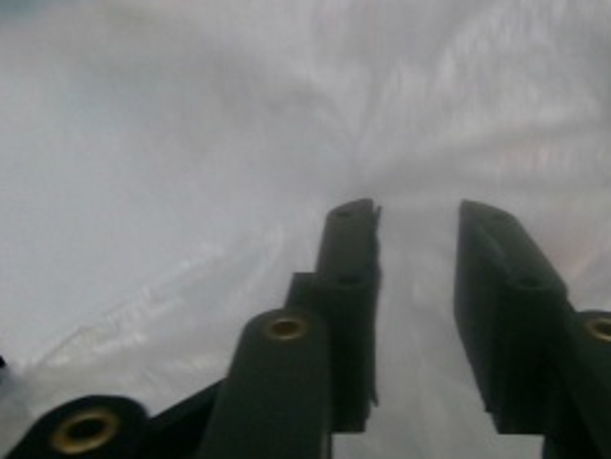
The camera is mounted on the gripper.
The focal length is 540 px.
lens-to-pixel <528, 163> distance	157 mm.
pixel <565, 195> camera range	148 mm.
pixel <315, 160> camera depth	173 mm.
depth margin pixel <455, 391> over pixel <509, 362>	53 mm.
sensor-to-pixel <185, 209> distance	171 mm.
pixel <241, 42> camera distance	213 mm.
